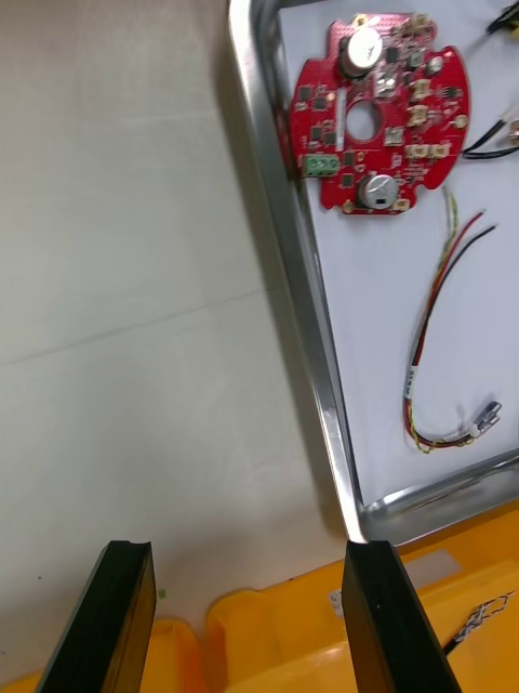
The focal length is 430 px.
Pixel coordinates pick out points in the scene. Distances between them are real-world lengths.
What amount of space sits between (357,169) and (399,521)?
0.773ft

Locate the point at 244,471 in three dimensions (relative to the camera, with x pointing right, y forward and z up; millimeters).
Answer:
(-3, 274, -80)

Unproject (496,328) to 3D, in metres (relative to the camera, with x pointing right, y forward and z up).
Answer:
(0.164, 0.281, 0.012)

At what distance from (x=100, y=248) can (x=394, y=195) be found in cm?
15.3

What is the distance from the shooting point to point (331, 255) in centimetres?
24.1

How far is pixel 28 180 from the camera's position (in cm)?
19.6

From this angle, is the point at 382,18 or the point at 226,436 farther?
the point at 226,436

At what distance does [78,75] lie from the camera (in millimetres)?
186

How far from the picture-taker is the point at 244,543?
29.3 centimetres

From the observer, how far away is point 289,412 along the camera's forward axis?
268 millimetres

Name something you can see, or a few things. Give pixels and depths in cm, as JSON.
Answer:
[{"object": "metal tray", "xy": [308, 314], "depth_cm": 23.6}]

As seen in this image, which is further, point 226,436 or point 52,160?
point 226,436

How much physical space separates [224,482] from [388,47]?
256mm

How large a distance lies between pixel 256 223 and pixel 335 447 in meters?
0.15

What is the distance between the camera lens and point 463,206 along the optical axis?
24.7 cm

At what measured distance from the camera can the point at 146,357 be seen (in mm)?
236

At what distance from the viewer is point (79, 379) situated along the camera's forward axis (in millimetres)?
232

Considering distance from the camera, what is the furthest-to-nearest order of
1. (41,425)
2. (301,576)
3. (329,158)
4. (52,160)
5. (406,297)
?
(301,576) > (406,297) > (41,425) > (329,158) > (52,160)
